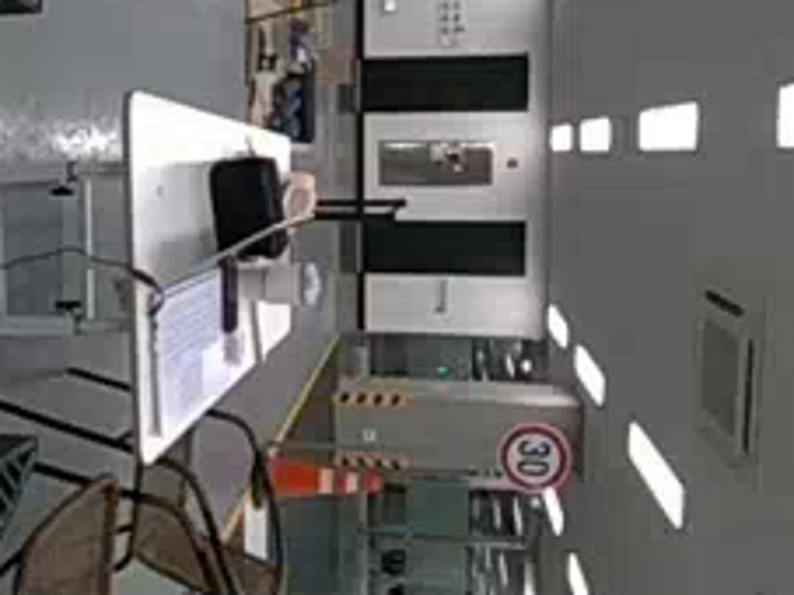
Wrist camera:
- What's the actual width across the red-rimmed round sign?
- Roughly 0.44 metres.
